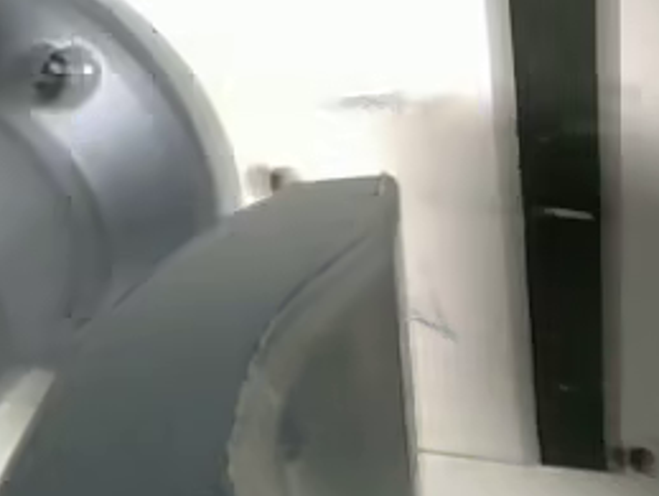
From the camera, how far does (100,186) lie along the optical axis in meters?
0.212

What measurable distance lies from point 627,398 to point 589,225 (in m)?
0.044

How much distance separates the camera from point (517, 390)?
0.743 ft

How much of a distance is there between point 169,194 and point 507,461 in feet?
0.337

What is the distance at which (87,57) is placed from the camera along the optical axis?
0.676ft

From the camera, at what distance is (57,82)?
0.677 feet

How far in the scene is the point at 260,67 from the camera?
208 mm

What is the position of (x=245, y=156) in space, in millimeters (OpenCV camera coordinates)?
(-18, -20, 220)

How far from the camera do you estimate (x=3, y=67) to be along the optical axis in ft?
0.676

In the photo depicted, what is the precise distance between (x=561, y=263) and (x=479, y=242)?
0.058 ft

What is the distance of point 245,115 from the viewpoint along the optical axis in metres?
0.215

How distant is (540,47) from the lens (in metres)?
0.184

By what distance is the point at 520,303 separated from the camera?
0.214m

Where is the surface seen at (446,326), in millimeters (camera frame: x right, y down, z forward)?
(27, 18, 225)

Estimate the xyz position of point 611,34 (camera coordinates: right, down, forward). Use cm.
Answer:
(5.1, -3.9, 17.9)

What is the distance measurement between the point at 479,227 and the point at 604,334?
0.036 m
